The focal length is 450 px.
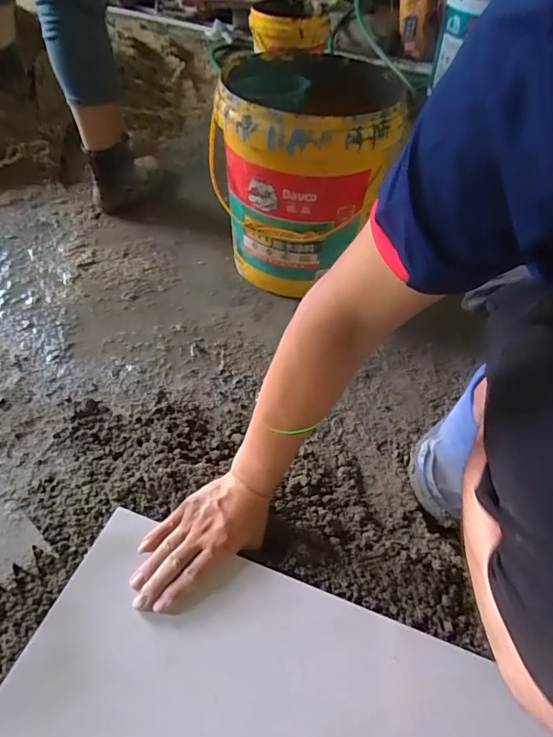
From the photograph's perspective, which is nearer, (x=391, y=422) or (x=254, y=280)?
(x=391, y=422)

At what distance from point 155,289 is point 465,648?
31.17 inches

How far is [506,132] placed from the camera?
20.8 centimetres

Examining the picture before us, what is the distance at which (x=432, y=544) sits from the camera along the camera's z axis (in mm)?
571

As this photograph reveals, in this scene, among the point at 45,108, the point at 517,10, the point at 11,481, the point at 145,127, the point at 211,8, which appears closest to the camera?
the point at 517,10

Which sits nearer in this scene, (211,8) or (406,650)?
(406,650)

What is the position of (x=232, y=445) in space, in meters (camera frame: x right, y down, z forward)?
(-0.066, 0.117, 0.678)

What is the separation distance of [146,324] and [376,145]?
1.646 feet

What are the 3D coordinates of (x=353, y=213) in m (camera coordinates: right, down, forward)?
(0.130, -0.260, 0.769)

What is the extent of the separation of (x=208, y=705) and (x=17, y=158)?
3.955 feet

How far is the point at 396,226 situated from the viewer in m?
0.303

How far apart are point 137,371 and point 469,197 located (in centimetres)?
64.8

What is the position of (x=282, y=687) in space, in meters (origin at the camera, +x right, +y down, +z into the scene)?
(0.006, 0.324, 0.449)

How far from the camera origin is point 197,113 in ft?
4.926

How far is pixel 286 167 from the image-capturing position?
0.722 m

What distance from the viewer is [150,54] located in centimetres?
165.3

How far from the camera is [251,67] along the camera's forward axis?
32.05 inches

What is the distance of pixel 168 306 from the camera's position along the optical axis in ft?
2.951

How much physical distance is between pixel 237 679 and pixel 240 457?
22.1 cm

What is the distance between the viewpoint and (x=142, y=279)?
37.17 inches

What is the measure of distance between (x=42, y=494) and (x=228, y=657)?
316 mm

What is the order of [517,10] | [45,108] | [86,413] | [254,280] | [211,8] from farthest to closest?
1. [211,8]
2. [45,108]
3. [254,280]
4. [86,413]
5. [517,10]
